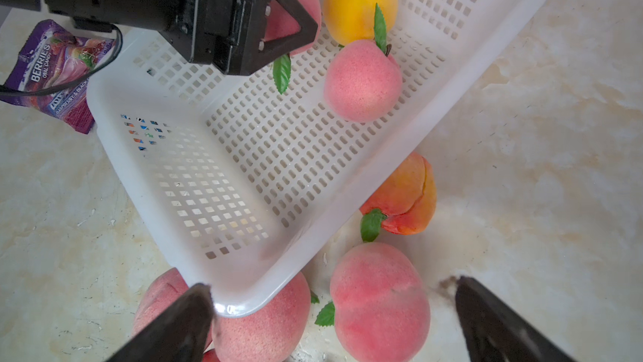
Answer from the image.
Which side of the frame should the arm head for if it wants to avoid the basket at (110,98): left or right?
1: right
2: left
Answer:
1
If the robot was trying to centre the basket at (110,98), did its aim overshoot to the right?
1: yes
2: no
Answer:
1
